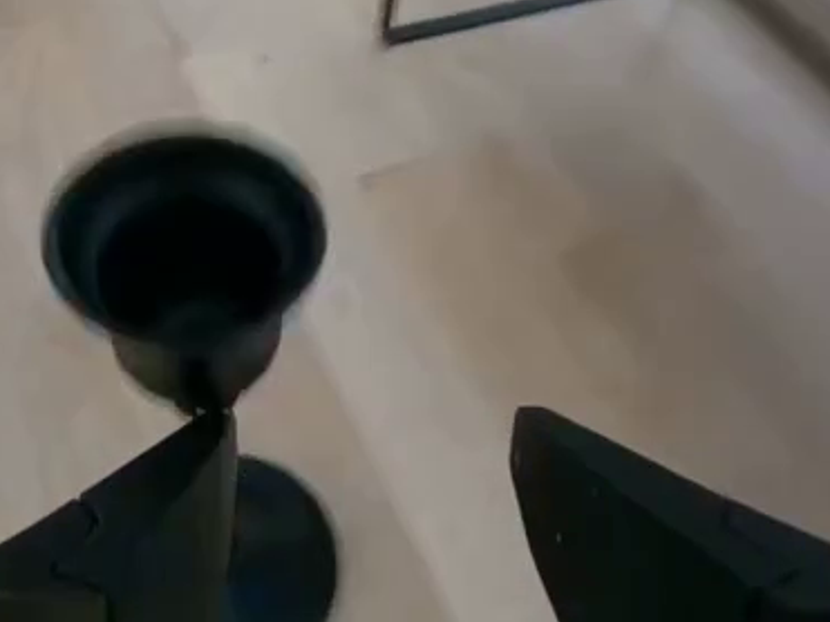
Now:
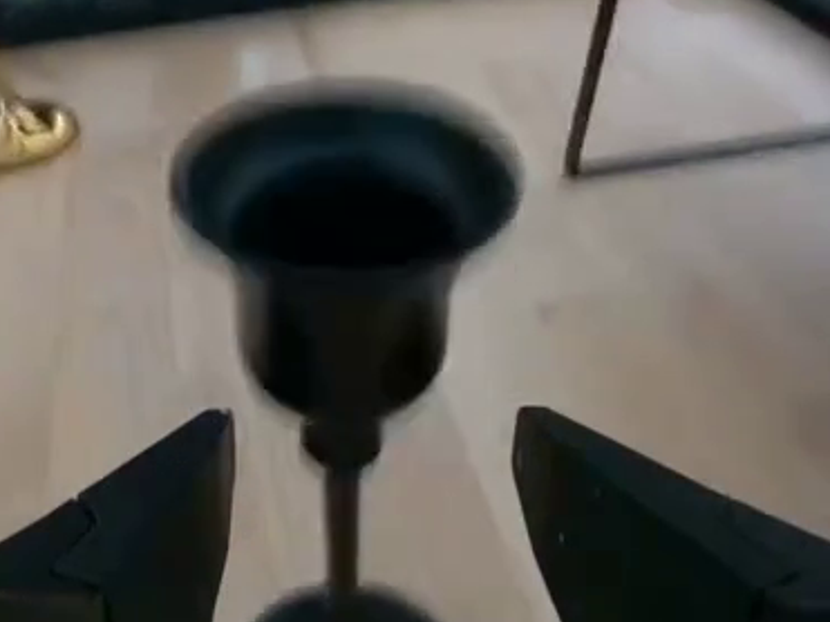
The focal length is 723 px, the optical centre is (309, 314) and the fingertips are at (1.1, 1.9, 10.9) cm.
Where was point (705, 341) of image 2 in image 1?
[504, 203]
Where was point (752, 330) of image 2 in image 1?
[542, 189]
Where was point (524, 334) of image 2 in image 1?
[351, 209]
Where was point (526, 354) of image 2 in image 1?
[354, 230]
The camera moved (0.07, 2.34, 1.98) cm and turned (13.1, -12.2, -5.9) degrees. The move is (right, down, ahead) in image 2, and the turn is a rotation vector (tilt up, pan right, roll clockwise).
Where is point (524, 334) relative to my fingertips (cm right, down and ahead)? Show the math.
In image 1: (351, 209)
Lens distortion: small
Corrected for the turn = (351, 209) rotated by (-13.1, 12.2, 5.9) degrees = (512, 388)
Parallax in y = 388 - 334 = 54 px
Pixels from centre = 388 - 314 = 74 px
Depth = (focal length × move down - pixels from centre × move ahead) / parallax = (723 × 2.34 - 74 × 1.98) / 54 = (1691.82 - 146.52) / 54 = 1545.3 / 54 = 28.6 cm
Right of the camera = (x - centre x) × depth / focal length = (524 - 309) × 28.6 / 723 = 8.5 cm
Down from the camera = (y - centre y) × depth / focal length = (334 - 314) × 28.6 / 723 = 0.8 cm
From the fingertips = (right, down, depth) - fingertips = (8.5, 0.8, 28.6) - (1.1, 1.9, 10.9) = (7.4, -1.1, 17.7) cm
Would closing now pinch that exact spot? no
